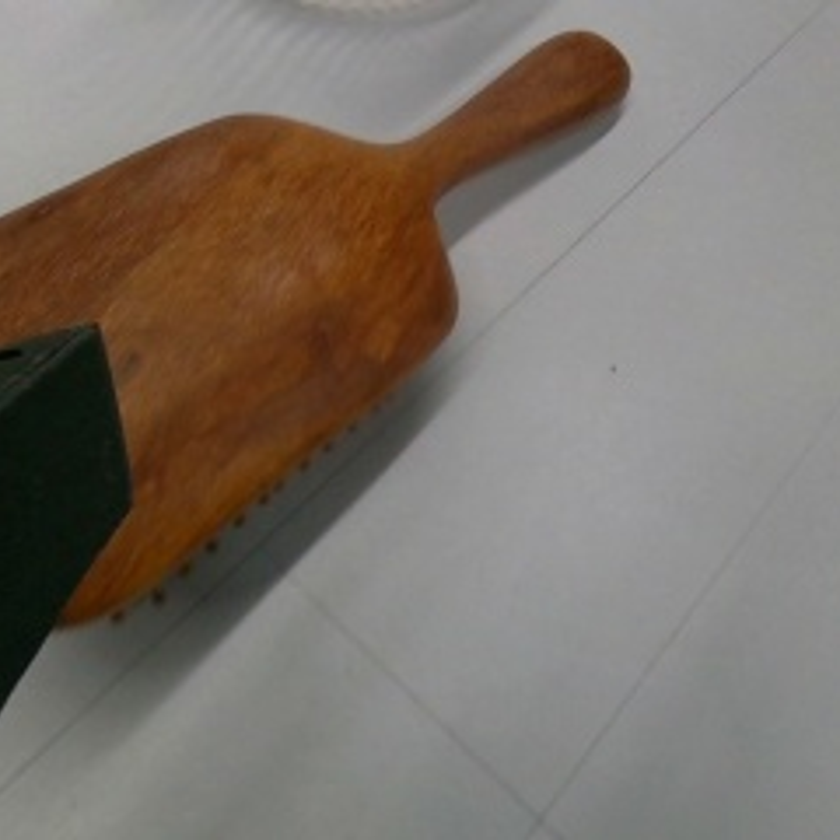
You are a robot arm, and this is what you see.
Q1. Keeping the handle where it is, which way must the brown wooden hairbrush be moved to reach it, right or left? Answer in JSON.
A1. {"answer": "right"}

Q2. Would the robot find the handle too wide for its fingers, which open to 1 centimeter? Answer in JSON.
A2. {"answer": true}

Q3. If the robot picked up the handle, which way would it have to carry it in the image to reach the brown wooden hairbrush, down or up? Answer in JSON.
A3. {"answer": "down"}

